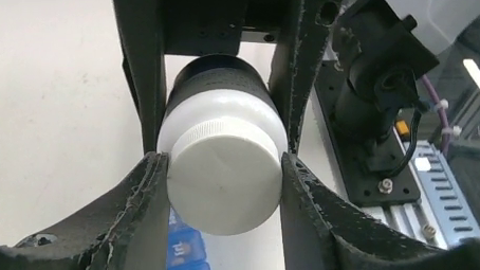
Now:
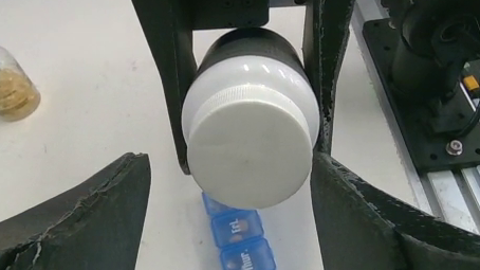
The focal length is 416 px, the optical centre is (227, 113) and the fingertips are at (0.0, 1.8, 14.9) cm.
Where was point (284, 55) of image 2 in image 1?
[259, 90]
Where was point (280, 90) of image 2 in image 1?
[259, 126]
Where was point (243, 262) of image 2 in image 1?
out of view
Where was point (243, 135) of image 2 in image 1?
[219, 163]
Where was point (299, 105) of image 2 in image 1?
[274, 140]
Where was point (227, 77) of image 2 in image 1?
[210, 109]
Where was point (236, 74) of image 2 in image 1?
[218, 107]
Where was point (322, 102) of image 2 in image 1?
[290, 135]
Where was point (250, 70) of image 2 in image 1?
[231, 104]
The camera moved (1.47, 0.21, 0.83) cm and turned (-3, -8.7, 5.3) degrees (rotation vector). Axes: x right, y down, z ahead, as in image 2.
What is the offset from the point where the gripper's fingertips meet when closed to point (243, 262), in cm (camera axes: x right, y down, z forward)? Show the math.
Match in image 1: out of view, so can't triangulate
Depth by eye ~ 31.2 cm
Right of the camera = (x - centre x) * depth / focal length = (243 - 227) * 31.2 / 416 = 1.2 cm
Down from the camera = (y - centre y) * depth / focal length = (262 - 113) * 31.2 / 416 = 11.2 cm
From the fingertips = (right, down, depth) - fingertips = (1.2, 11.2, 31.2) - (0.0, 1.8, 14.9) = (1.2, 9.4, 16.3) cm
Would the fingertips close on that exact spot? no
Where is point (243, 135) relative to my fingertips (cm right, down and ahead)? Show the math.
Match in image 1: (219, 163)
Lens distortion: small
With the camera's turn undone = (219, 163) rotated by (3, 8.7, -5.3) degrees = (286, 139)
Disparity in x = 286 - 243 = 43 px
Pixels from centre = 286 - 227 = 59 px
Depth = (focal length * move right - pixels from centre * move ahead) / disparity = (416 * 1.47 - 59 * 0.83) / 43 = (611.52 - 48.97) / 43 = 562.55 / 43 = 13.1 cm
Right of the camera = (x - centre x) * depth / focal length = (243 - 227) * 13.1 / 416 = 0.5 cm
Down from the camera = (y - centre y) * depth / focal length = (135 - 113) * 13.1 / 416 = 0.7 cm
From the fingertips = (right, down, depth) - fingertips = (0.5, 0.7, 13.1) - (0.0, 1.8, 14.9) = (0.5, -1.1, -1.8) cm
Would the fingertips close on that exact spot? no
